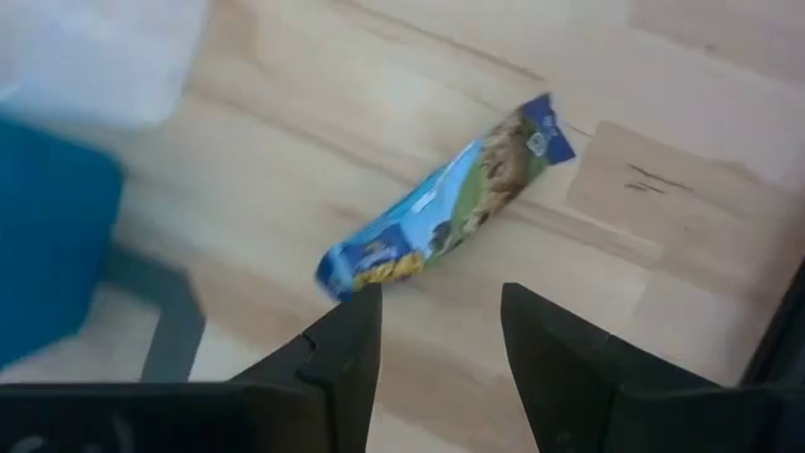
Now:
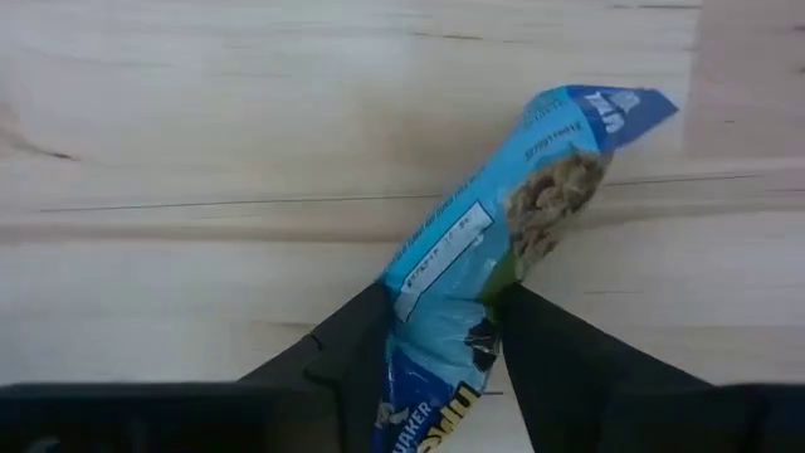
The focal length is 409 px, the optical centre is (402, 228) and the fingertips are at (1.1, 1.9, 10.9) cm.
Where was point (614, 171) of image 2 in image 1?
[529, 192]
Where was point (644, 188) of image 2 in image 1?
[540, 210]
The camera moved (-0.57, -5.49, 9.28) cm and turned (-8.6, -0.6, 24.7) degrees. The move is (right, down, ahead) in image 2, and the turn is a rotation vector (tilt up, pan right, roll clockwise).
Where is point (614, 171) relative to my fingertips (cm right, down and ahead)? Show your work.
Same point in image 1: (529, 192)
Lens distortion: small
Corrected for the turn = (529, 192) rotated by (8.6, 0.6, -24.7) degrees = (497, 77)
Disparity in x = 497 − 614 = -117 px
Pixels from centre = 497 − 402 = 95 px
Depth = (focal length × move right − pixels from centre × move ahead) ÷ disparity = (409 × (-0.57) − 95 × 9.28) ÷ (-117) = (-233.13 − 881.6) ÷ (-117) = -1114.73 ÷ (-117) = 9.5 cm
Right of the camera = (x − centre x) × depth ÷ focal length = (614 − 402) × 9.5 ÷ 409 = 4.9 cm
Down from the camera = (y − centre y) × depth ÷ focal length = (171 − 228) × 9.5 ÷ 409 = -1.3 cm
From the fingertips = (right, down, depth) − fingertips = (4.9, -1.3, 9.5) − (1.1, 1.9, 10.9) = (3.8, -3.2, -1.4) cm
Between the fingers? no
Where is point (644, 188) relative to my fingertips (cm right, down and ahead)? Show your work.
Same point in image 1: (540, 210)
Lens distortion: small
Corrected for the turn = (540, 210) rotated by (8.6, 0.6, -24.7) degrees = (515, 90)
Disparity in x = 515 − 644 = -129 px
Pixels from centre = 515 − 402 = 113 px
Depth = (focal length × move right − pixels from centre × move ahead) ÷ disparity = (409 × (-0.57) − 113 × 9.28) ÷ (-129) = (-233.13 − 1048.64) ÷ (-129) = -1281.77 ÷ (-129) = 9.9 cm
Right of the camera = (x − centre x) × depth ÷ focal length = (644 − 402) × 9.9 ÷ 409 = 5.9 cm
Down from the camera = (y − centre y) × depth ÷ focal length = (188 − 228) × 9.9 ÷ 409 = -1.0 cm
From the fingertips = (right, down, depth) − fingertips = (5.9, -1.0, 9.9) − (1.1, 1.9, 10.9) = (4.8, -2.9, -1.0) cm
Between the fingers? no
